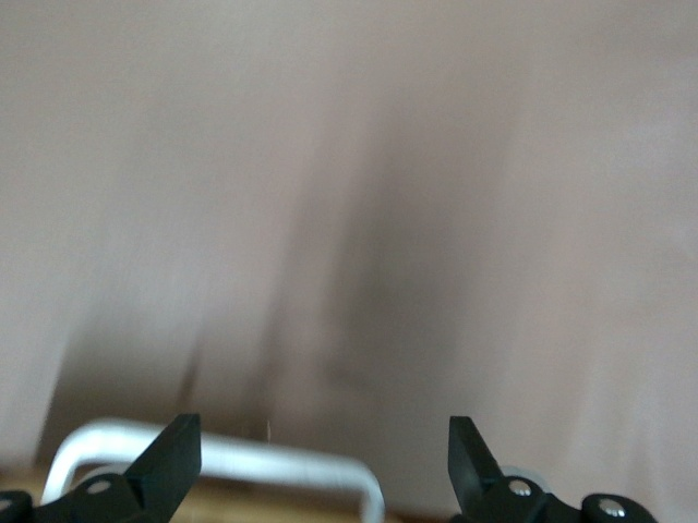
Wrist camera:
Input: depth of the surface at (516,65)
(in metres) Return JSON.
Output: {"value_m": 0.426}
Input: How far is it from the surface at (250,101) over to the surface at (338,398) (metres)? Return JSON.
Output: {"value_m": 0.275}
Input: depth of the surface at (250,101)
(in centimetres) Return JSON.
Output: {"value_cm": 36.5}
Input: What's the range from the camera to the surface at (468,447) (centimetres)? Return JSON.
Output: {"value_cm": 12.5}
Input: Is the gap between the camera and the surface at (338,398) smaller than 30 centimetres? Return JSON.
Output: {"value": false}
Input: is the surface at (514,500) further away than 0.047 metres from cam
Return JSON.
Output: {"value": true}
